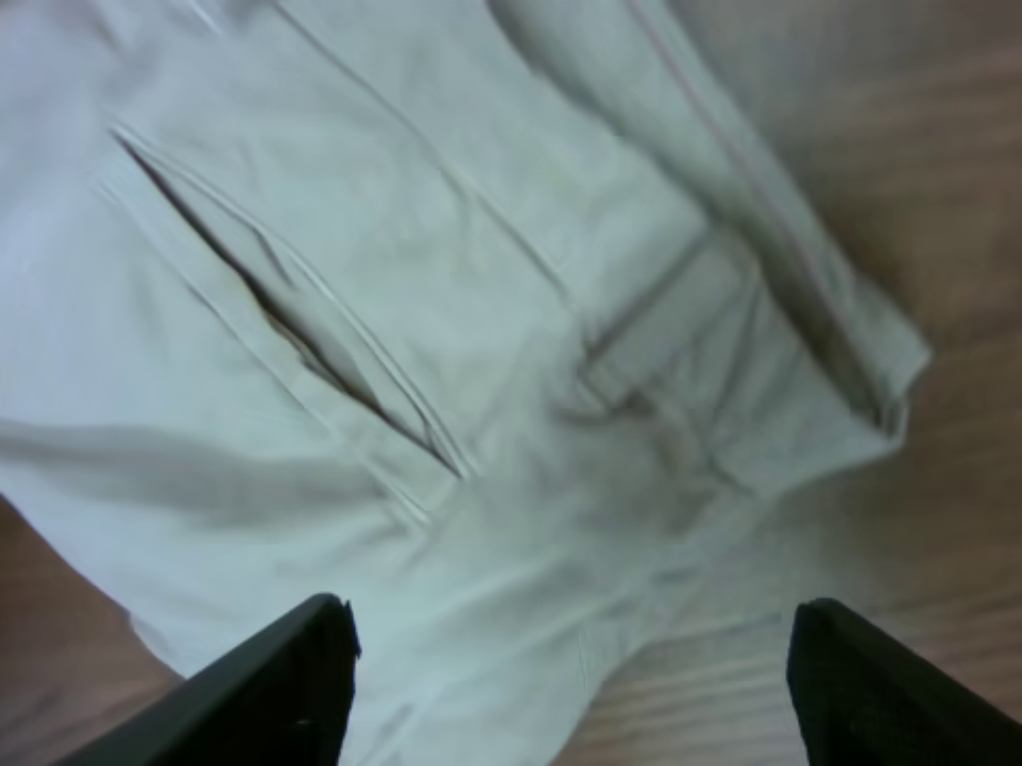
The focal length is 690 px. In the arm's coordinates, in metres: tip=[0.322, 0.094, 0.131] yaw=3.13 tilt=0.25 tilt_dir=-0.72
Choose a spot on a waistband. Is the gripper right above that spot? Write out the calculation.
Waistband: at (678, 324)
Where the gripper would land: (655, 375)
Error right in the picture ≈ 0.007 m
Error up in the picture ≈ 0.017 m
Picture right, in the arm's axes = (cos(yaw), sin(yaw)) = (cos(3.13), sin(3.13)) = (-1.000, 0.012)
Picture up, in the arm's axes = (-sin(yaw), cos(yaw)) = (-0.012, -1.000)
Move = error right * picture right + error up * picture up = 0.007 * (-1.000, 0.012) + 0.017 * (-0.012, -1.000) = (-0.007, -0.017) m
Goal = tip + move = (0.322, 0.094) + (-0.007, -0.017) = (0.315, 0.077) m
Distance to move = sqrt((-0.007)^2 + (-0.017)^2) = 0.018 m
Lined up (within 0.02 m)? 0.018 < 0.02, so yes
